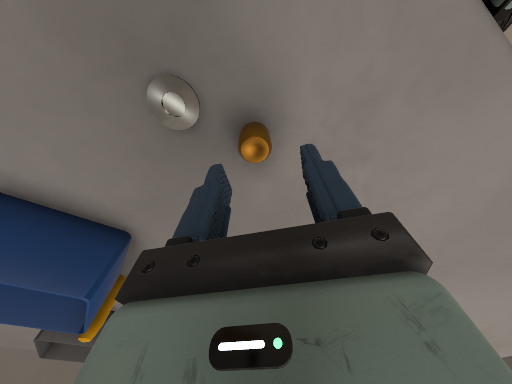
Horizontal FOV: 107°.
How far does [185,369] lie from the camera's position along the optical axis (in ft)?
0.14

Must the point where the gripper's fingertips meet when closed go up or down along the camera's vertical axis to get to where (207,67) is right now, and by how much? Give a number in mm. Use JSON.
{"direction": "up", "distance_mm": 81}

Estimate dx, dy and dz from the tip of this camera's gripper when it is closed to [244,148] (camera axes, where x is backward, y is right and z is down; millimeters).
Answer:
(-7, -16, -19)

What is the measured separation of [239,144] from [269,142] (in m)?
0.03

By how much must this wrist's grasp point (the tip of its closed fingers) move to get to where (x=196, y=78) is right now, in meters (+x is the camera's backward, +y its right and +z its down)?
(-0.002, -0.055, -0.075)

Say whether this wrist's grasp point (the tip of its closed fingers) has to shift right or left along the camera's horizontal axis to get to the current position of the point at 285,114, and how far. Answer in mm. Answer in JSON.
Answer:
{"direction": "right", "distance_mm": 21}

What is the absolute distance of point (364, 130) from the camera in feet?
0.60

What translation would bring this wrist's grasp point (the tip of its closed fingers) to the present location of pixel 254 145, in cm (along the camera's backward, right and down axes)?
(-0.6, -0.7, -2.1)

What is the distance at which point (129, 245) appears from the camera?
28.2cm

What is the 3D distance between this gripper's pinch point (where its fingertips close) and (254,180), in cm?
6.4

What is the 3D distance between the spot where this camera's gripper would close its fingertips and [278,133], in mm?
52

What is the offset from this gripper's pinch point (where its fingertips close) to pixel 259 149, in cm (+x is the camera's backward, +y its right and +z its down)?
(-0.9, -0.3, -1.8)

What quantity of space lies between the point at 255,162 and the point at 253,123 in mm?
36

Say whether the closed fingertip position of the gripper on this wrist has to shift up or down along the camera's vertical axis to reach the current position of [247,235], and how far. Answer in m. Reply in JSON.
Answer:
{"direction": "down", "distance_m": 0.034}

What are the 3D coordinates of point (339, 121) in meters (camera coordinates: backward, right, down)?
(-0.177, 0.078, -0.066)

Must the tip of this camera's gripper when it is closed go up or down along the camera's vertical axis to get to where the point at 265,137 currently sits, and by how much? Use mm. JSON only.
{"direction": "up", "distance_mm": 27}

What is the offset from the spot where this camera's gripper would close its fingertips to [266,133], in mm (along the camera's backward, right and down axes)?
(-10, 3, -32)

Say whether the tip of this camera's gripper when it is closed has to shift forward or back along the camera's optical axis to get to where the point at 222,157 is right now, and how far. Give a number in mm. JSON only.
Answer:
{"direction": "forward", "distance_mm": 45}

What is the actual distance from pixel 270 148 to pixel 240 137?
0.03 m

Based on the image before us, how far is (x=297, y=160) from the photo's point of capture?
0.20m
